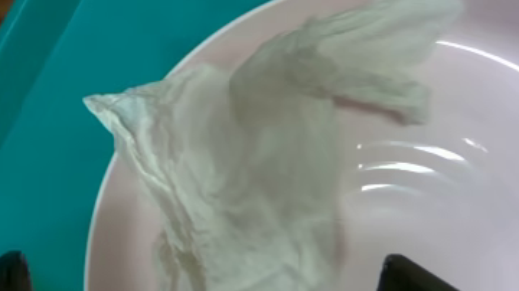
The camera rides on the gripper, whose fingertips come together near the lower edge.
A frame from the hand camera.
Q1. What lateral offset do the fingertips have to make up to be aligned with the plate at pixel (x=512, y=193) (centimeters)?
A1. Estimate: 9.2 cm right.

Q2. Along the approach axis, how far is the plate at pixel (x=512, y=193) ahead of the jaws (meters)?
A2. 0.044 m forward.

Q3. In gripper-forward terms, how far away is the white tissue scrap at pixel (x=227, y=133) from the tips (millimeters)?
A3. It's 63 mm.

